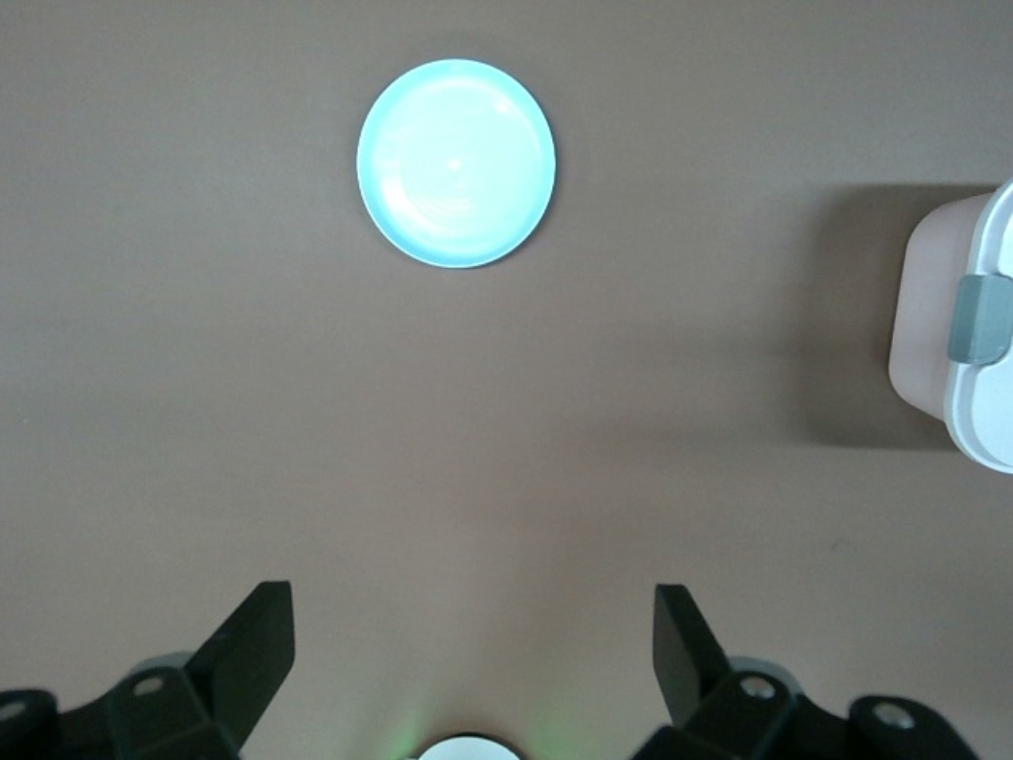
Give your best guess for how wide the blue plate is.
18.5 cm
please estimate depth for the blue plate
58.1 cm
